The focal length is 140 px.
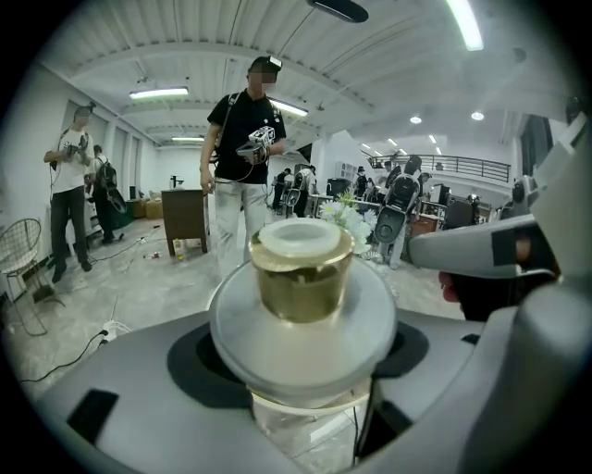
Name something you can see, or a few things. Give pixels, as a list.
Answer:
- gold-capped jar (301, 283)

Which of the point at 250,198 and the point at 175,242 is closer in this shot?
the point at 250,198

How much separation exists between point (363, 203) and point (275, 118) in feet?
7.081

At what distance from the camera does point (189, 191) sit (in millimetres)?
1191

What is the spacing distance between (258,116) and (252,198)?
523 mm

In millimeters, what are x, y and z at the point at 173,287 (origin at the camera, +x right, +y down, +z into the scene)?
(-998, 406, 861)

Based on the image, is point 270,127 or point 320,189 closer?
point 270,127

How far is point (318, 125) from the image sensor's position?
3.433 m

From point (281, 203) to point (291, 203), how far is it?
55.32 inches

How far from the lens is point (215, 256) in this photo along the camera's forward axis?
1.432 m

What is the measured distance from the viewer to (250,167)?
0.771m

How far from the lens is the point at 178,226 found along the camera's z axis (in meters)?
1.234

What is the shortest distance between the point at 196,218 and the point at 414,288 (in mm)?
2491

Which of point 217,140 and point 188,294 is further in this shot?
point 188,294

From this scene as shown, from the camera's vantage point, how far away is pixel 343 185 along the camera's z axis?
3.592 meters

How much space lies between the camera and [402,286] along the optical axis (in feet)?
4.127

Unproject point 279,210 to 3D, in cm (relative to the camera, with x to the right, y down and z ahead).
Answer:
(-65.0, -90.8, 478.5)

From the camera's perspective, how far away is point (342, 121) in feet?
9.514
